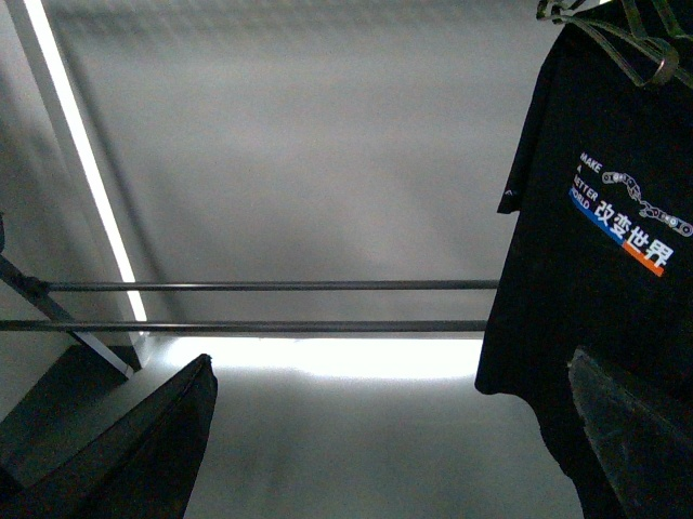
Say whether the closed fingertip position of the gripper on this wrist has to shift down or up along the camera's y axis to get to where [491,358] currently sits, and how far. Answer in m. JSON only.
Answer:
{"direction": "down", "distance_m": 0.176}

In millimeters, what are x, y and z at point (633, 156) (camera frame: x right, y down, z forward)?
(392, -149, 584)

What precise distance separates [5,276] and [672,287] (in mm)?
1391

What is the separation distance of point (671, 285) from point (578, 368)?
1.893 feet

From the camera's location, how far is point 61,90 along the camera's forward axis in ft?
3.824

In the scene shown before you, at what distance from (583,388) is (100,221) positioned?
1.544 meters

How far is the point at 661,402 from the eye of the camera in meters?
0.077

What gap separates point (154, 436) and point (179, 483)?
0.016 meters

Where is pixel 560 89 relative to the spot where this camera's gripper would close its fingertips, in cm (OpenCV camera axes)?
(32.8, -30.0, 57.4)

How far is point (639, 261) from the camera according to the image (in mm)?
593

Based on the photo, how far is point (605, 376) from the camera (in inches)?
3.40

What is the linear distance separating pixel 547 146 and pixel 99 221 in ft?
4.300

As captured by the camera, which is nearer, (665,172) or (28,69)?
(665,172)

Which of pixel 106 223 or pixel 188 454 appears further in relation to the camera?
pixel 106 223

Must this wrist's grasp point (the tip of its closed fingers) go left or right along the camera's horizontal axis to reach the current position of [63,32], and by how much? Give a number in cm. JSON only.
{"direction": "left", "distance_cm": 74.8}

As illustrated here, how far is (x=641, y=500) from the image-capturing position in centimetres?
7.9

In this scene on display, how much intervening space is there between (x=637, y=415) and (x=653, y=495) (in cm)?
1.4

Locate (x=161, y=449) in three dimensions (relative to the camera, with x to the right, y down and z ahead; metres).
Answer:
(-0.033, 0.033, 0.076)

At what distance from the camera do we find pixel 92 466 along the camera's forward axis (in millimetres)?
66

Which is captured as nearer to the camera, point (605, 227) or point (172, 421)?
point (172, 421)

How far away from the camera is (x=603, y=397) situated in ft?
0.285

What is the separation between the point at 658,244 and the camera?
559 mm

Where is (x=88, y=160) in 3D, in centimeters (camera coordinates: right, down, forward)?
(-78.2, -31.6, 129.2)

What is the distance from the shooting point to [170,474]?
3.12 inches

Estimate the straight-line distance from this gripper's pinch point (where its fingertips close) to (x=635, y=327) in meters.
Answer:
0.650

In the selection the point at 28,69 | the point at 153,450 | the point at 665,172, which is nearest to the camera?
the point at 153,450

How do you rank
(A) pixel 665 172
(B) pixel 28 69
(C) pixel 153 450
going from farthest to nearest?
(B) pixel 28 69 > (A) pixel 665 172 > (C) pixel 153 450
